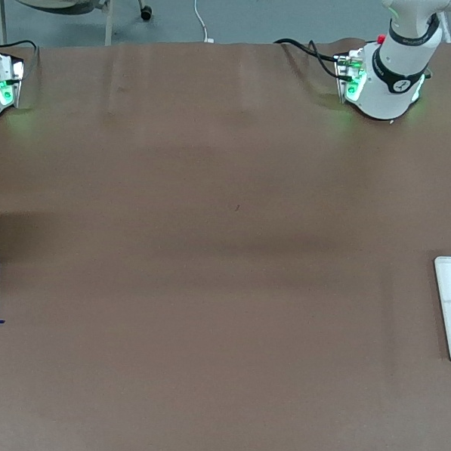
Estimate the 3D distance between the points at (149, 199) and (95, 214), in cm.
13.7
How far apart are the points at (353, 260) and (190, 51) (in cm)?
72.3
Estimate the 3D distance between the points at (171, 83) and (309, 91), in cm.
37.2
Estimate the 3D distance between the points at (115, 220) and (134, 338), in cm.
29.2
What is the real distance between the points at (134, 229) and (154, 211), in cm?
6.8
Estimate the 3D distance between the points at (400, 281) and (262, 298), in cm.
32.1
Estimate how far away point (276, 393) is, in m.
1.05
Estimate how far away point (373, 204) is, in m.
1.20
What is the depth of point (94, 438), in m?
1.02
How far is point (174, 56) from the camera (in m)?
1.36
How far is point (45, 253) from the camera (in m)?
1.18
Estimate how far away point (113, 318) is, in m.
1.11
